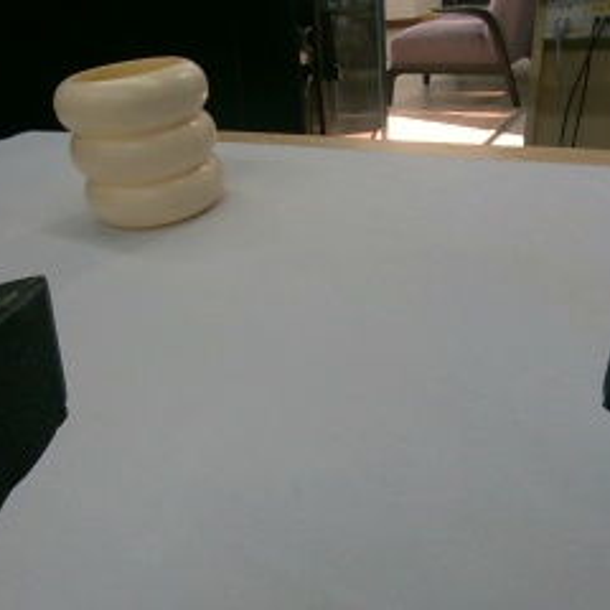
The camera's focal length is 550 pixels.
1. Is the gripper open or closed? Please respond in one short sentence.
The gripper is open.
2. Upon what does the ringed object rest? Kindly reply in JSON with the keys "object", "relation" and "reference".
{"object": "cream-coloured ringed object", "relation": "on", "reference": "white table surface"}
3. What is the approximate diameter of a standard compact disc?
About 12 centimetres
4. Can you tell whether the cup located at (141, 141) is broader than 7.7 in?
No.
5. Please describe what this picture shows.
A glossy cream-coloured object with three stacked, rounded rings stands on a white surface between dark gripper fingers at the edges, with a pinkish armchair in the background.
